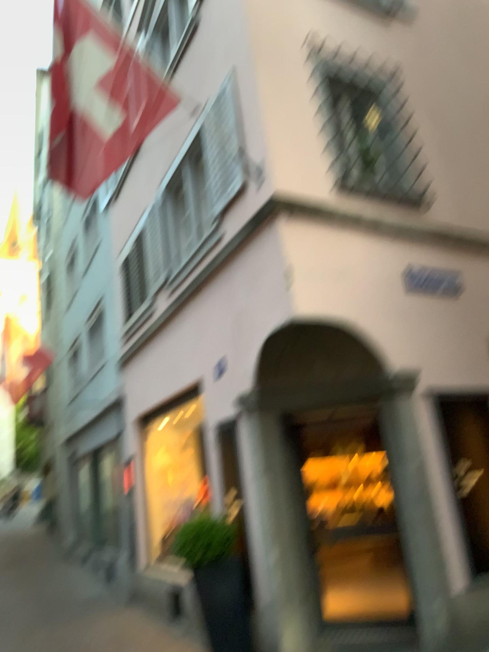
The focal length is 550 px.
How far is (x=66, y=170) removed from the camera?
403 centimetres

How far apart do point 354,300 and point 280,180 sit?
120 cm

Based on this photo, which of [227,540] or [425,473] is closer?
[425,473]

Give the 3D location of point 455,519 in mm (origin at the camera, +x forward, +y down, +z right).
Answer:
(4477, 1641, 1740)

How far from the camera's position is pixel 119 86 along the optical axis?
4477 millimetres

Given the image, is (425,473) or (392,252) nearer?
(425,473)

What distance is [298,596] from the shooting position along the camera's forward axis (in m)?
4.56

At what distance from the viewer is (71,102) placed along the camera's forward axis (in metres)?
4.13

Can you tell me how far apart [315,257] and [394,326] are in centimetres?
93

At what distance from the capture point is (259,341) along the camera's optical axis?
185 inches

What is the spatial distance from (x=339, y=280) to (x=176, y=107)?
2039mm

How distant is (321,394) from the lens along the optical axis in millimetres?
4891

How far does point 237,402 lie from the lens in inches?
193

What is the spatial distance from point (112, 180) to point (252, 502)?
111 inches

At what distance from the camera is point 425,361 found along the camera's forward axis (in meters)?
4.77

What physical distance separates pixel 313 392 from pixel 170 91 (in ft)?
9.65

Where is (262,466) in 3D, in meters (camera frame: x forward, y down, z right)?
(4.68, 1.26, 0.16)

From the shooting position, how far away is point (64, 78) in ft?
13.8

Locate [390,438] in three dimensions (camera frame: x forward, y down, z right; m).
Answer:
(4.72, 1.03, 1.26)

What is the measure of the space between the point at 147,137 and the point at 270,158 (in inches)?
41.0
